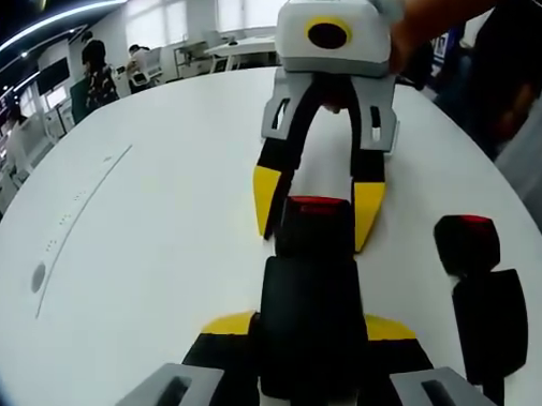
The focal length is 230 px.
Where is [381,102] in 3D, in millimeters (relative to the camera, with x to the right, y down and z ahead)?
(75, -73, 136)

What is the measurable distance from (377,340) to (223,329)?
0.066 m

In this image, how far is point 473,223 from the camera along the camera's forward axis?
0.115m

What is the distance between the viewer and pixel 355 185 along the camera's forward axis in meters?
0.137

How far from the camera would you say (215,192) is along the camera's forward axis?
21.1 centimetres

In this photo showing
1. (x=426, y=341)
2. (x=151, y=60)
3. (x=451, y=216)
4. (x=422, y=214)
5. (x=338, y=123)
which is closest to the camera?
(x=426, y=341)

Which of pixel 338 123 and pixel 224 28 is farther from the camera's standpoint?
pixel 224 28

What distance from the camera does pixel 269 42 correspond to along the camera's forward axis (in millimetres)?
1429

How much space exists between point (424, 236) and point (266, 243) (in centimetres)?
12.6

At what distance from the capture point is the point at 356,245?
14.1 cm

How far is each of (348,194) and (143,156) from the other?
0.278 m

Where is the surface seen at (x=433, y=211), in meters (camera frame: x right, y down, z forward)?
(0.144, 0.007, 0.167)

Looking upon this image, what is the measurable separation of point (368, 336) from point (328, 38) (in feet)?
0.527

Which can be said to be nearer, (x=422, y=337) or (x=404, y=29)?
(x=422, y=337)

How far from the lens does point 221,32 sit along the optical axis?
9.582 feet

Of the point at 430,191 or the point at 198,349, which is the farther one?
the point at 430,191

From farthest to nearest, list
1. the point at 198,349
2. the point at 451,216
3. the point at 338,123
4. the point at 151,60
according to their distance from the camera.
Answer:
the point at 151,60 → the point at 338,123 → the point at 451,216 → the point at 198,349

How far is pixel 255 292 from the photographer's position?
5.43 inches

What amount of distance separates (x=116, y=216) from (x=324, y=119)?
0.962 ft

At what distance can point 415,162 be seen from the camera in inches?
8.63

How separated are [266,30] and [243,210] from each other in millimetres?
3871

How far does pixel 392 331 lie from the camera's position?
7.6 cm

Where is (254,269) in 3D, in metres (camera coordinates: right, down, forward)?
(-0.012, 0.045, 0.150)
